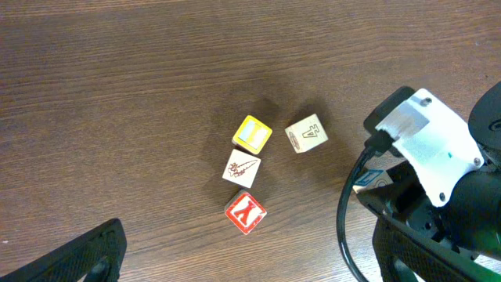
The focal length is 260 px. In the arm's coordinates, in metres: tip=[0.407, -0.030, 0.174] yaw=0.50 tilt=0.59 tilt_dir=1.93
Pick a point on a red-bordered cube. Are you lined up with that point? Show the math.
Red-bordered cube: at (246, 212)
Spot straight below the gripper: (235, 195)
Offset right in the image: about 0.010 m
Offset up in the image: about -0.016 m
Image right, in the arm's axes = (cos(yaw), sin(yaw)) = (cos(0.50), sin(0.50)) = (0.878, 0.479)
Image up, in the arm's axes = (-sin(yaw), cos(yaw)) = (-0.479, 0.878)
Move = offset right * image right + offset up * image up = 0.010 * (0.878, 0.479) + (-0.016) * (-0.479, 0.878) = (0.016, -0.009) m
New position = tip + move = (0.407, -0.030) + (0.016, -0.009) = (0.423, -0.039) m
Length of the move = sqrt(0.016^2 + (-0.009)^2) = 0.018 m
Lined up (within 0.02 m)? 0.018 < 0.02, so yes
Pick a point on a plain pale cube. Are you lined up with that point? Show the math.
Plain pale cube: at (307, 135)
Spot straight below the gripper: (235, 195)
Offset right in the image: about 0.072 m
Offset up in the image: about 0.060 m
Image right, in the arm's axes = (cos(yaw), sin(yaw)) = (cos(0.50), sin(0.50)) = (0.878, 0.479)
Image up, in the arm's axes = (-sin(yaw), cos(yaw)) = (-0.479, 0.878)
Move = offset right * image right + offset up * image up = 0.072 * (0.878, 0.479) + 0.060 * (-0.479, 0.878) = (0.034, 0.087) m
New position = tip + move = (0.407, -0.030) + (0.034, 0.087) = (0.441, 0.057) m
Length of the move = sqrt(0.034^2 + 0.087^2) = 0.093 m
Lined up (within 0.02 m)? 0.093 >= 0.02, so no
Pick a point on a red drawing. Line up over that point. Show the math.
Red drawing: at (236, 172)
Spot straight below the gripper: (235, 195)
Offset right in the image: about 0.000 m
Offset up in the image: about 0.023 m
Image right, in the arm's axes = (cos(yaw), sin(yaw)) = (cos(0.50), sin(0.50)) = (0.878, 0.479)
Image up, in the arm's axes = (-sin(yaw), cos(yaw)) = (-0.479, 0.878)
Move = offset right * image right + offset up * image up = 0.000 * (0.878, 0.479) + 0.023 * (-0.479, 0.878) = (-0.011, 0.020) m
New position = tip + move = (0.407, -0.030) + (-0.011, 0.020) = (0.396, -0.010) m
Length of the move = sqrt((-0.011)^2 + 0.020^2) = 0.023 m
Lined up before the move (within 0.02 m)? 0.023 >= 0.02, so no
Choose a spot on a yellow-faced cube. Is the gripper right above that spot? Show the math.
Yellow-faced cube: at (253, 134)
Spot straight below the gripper: (235, 195)
Offset right in the image: about 0.016 m
Offset up in the image: about 0.061 m
Image right, in the arm's axes = (cos(yaw), sin(yaw)) = (cos(0.50), sin(0.50)) = (0.878, 0.479)
Image up, in the arm's axes = (-sin(yaw), cos(yaw)) = (-0.479, 0.878)
Move = offset right * image right + offset up * image up = 0.016 * (0.878, 0.479) + 0.061 * (-0.479, 0.878) = (-0.015, 0.061) m
New position = tip + move = (0.407, -0.030) + (-0.015, 0.061) = (0.392, 0.031) m
Length of the move = sqrt((-0.015)^2 + 0.061^2) = 0.063 m
Lined up (within 0.02 m)? 0.063 >= 0.02, so no
